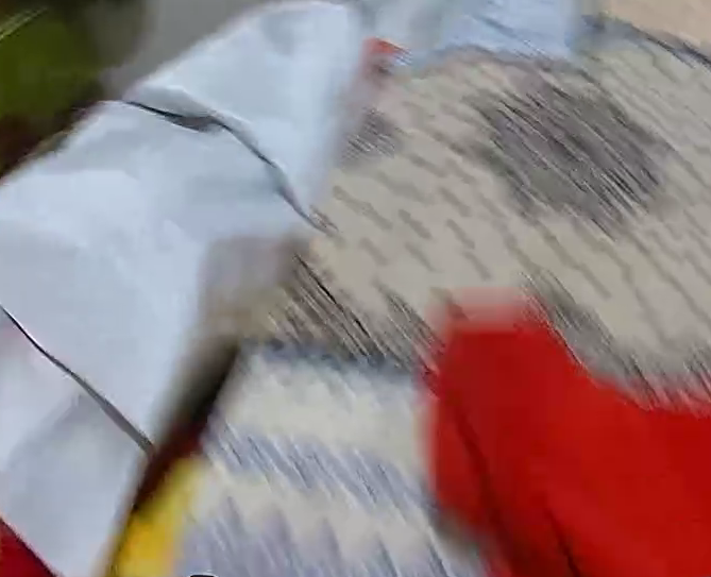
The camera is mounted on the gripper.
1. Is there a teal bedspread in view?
no
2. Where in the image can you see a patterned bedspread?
(x=336, y=535)
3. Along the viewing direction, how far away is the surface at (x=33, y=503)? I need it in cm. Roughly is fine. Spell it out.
twenty-five centimetres
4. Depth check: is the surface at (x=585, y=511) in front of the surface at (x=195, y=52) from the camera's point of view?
yes
